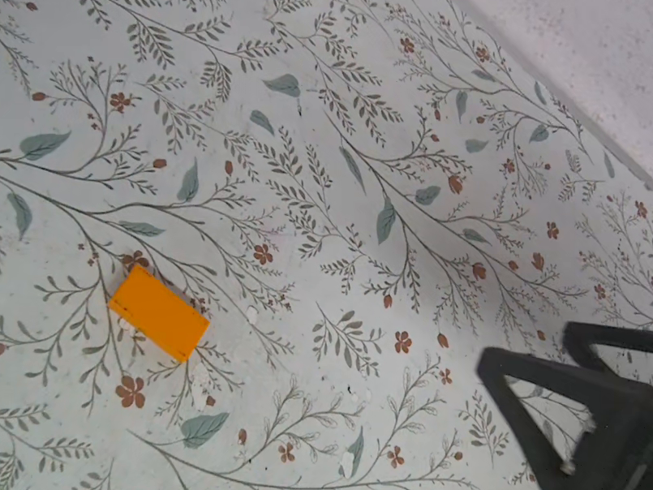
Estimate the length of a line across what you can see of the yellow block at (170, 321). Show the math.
Real size ≈ 5.7 cm
Edge pixels: (122, 284), (198, 343)
Size in the image = √((198 - 122)² + (343 - 284)²) = 96 px
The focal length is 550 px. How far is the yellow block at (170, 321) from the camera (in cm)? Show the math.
Distance = focal length × real size / size in the image = 550 × 5.7 / 96 = 32.7 cm
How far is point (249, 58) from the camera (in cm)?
42.8
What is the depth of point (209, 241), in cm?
37.8
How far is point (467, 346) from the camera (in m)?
0.448
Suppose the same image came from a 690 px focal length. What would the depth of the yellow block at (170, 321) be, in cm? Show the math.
Distance = focal length × real size / size in the image = 690 × 5.7 / 96 = 41.0 cm
